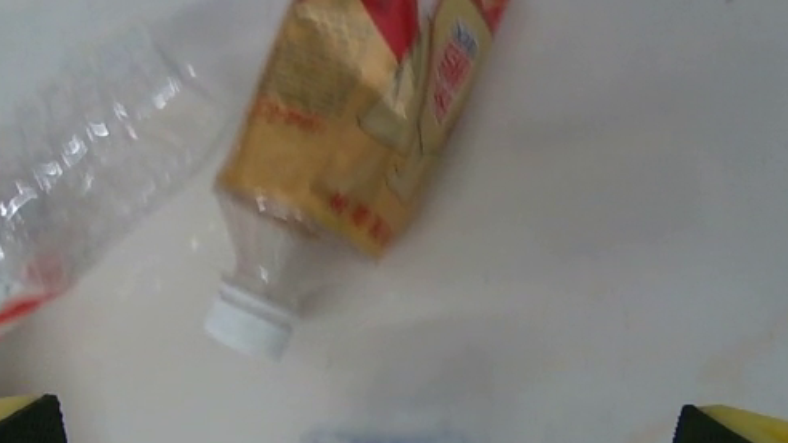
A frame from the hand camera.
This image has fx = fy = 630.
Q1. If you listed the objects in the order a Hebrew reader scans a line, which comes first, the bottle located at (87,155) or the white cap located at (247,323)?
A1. The white cap.

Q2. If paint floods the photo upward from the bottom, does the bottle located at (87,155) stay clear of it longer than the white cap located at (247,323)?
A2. Yes.

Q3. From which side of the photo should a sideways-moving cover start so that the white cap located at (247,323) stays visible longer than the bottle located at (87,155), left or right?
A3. Left.

